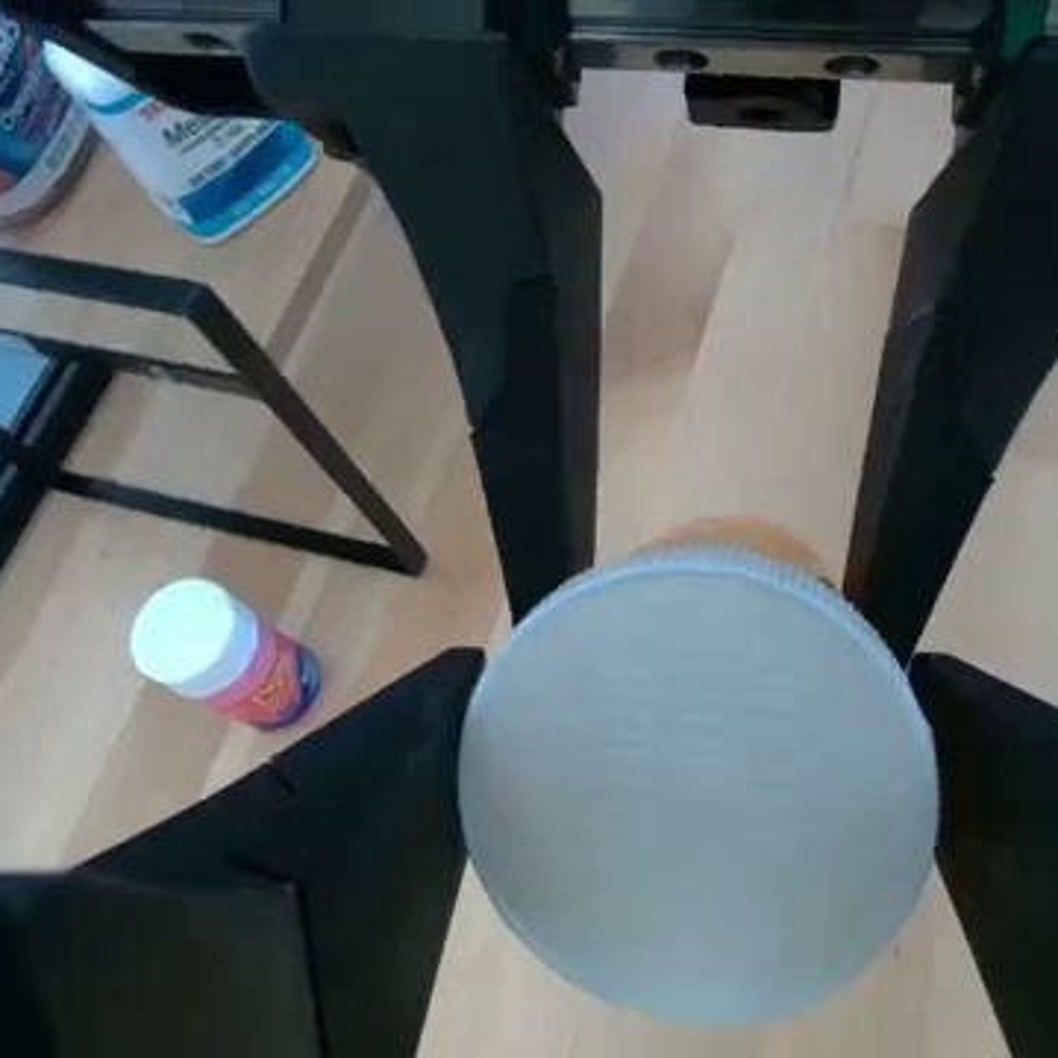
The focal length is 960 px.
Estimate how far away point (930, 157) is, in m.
0.455
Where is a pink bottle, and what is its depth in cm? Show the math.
Pixel: (210, 650)
Edges: (203, 700), (251, 613)
Apparent size = sqrt((251 - 203)^2 + (700 - 613)^2) = 99 px
Physical size ≈ 3.5 cm
Depth = focal length * physical size / apparent size = 960 * 3.5 / 99 = 33.9 cm
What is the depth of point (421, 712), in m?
0.087
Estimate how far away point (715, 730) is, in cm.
9.9
